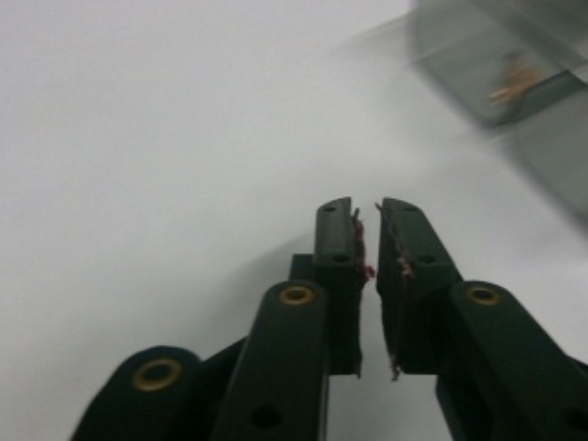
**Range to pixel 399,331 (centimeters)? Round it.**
Roughly 8cm.

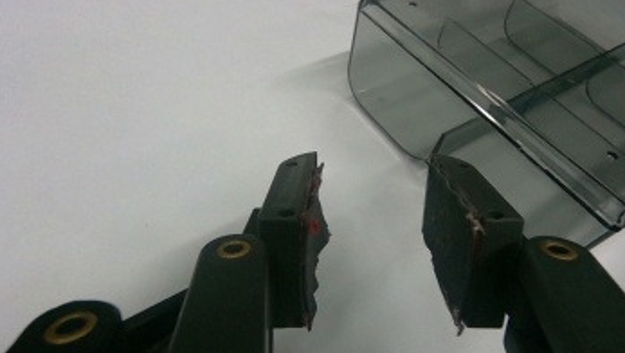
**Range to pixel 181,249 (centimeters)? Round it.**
Roughly 14cm.

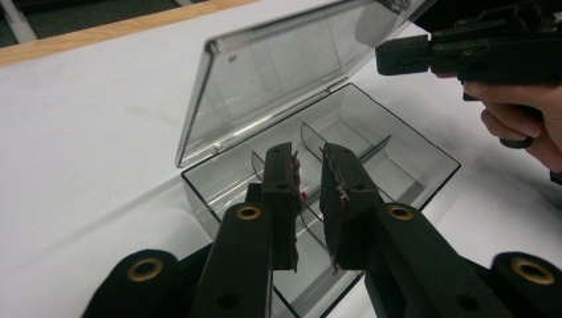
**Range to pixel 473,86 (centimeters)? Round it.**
Roughly 20cm.

